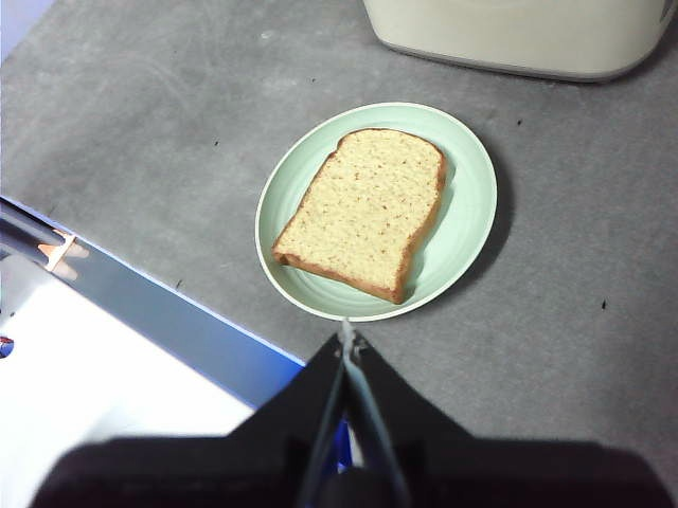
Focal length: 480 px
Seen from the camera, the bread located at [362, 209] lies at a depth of 38 cm.
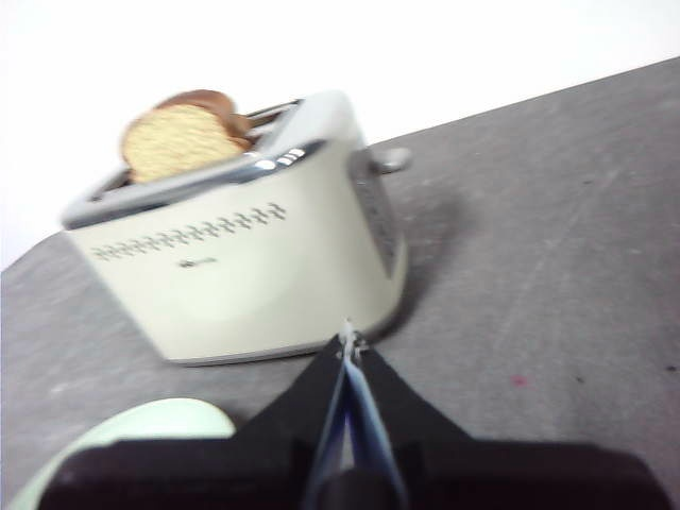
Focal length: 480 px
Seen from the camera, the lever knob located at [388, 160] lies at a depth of 39 cm.
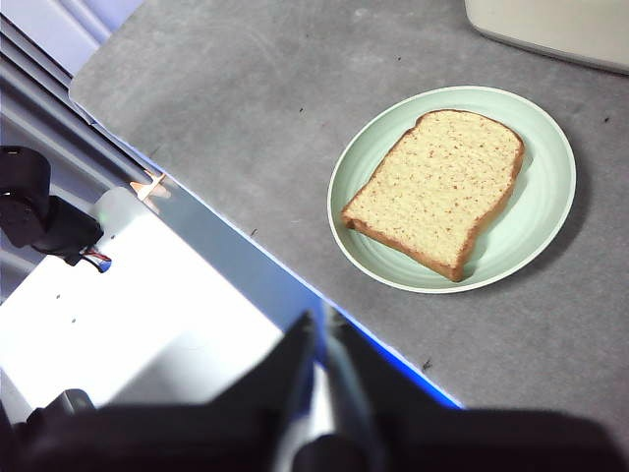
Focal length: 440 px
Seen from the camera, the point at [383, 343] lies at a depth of 35 cm.
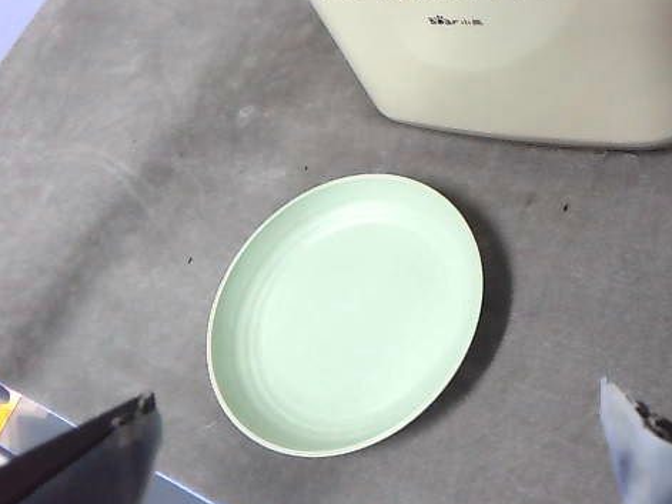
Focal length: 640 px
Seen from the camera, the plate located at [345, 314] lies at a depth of 43 cm.
